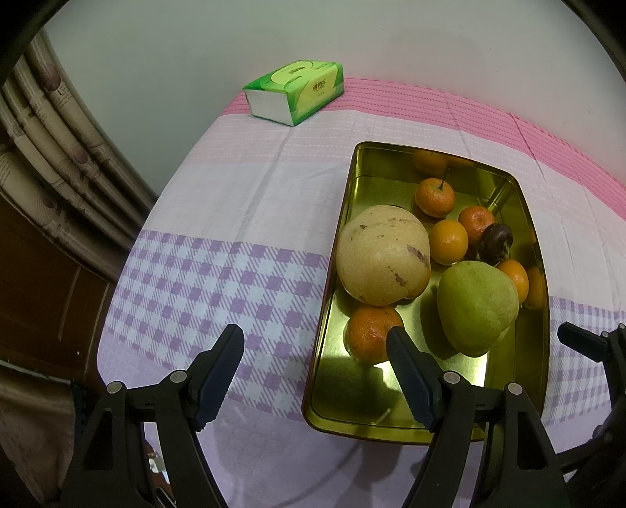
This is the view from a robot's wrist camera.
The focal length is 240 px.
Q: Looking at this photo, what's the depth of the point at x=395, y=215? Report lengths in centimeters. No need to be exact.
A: That's 13cm.
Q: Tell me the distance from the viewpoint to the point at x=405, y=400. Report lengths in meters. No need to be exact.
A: Somewhere near 0.15m.
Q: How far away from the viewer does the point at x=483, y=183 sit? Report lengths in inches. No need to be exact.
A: Maybe 8in.
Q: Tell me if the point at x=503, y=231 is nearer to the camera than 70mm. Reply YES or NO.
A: NO
